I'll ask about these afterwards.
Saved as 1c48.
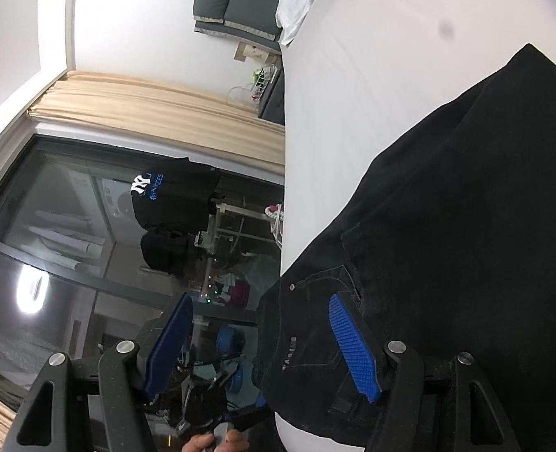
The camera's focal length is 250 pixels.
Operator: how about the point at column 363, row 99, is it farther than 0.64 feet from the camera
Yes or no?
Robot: Yes
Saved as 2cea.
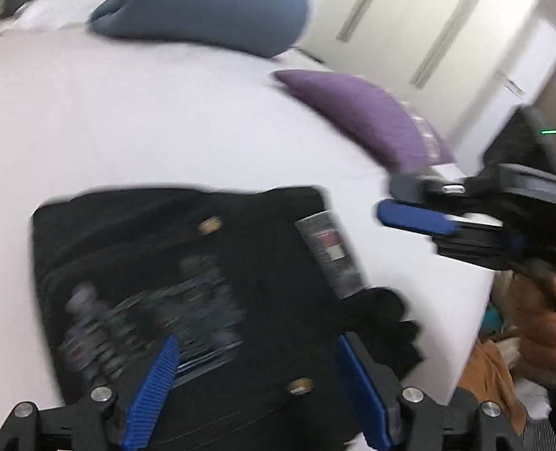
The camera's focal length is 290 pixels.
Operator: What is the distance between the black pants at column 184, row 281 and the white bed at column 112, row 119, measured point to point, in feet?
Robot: 0.9 feet
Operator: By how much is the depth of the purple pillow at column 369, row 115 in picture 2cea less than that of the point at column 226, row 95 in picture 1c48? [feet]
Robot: 5.0 feet
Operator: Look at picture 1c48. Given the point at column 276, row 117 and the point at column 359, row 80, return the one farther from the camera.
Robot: The point at column 276, row 117
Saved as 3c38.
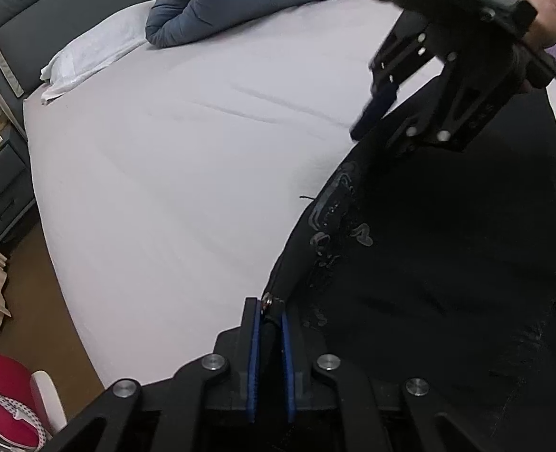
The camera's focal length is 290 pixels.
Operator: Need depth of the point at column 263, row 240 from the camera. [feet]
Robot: 0.8 feet
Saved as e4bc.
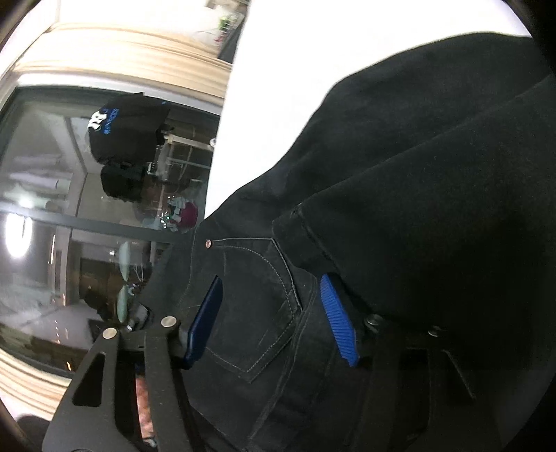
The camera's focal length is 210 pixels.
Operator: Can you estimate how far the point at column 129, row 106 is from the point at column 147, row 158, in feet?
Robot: 1.3 feet
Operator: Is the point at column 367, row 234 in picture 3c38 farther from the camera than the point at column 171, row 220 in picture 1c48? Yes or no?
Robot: No
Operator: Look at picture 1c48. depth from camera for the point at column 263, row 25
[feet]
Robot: 4.4 feet
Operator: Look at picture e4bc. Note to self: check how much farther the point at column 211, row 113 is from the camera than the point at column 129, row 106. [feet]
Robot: 1.9 feet
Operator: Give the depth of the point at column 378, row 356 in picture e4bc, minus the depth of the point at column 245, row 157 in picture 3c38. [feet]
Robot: -0.8 feet
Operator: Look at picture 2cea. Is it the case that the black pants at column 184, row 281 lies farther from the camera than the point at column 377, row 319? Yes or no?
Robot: No
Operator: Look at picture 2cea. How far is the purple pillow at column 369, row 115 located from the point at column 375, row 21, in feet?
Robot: 7.0 feet
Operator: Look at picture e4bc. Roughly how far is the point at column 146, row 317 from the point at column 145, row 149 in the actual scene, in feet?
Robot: 3.4 feet
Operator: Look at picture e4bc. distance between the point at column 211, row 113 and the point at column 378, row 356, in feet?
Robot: 5.9 feet
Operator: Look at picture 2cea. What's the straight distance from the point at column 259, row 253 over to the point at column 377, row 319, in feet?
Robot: 0.4 feet
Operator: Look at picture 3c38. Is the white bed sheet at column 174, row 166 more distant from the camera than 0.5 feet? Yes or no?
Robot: Yes
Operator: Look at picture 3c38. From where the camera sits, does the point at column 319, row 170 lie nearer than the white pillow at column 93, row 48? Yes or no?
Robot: Yes
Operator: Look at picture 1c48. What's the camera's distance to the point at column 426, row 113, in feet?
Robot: 0.6 feet
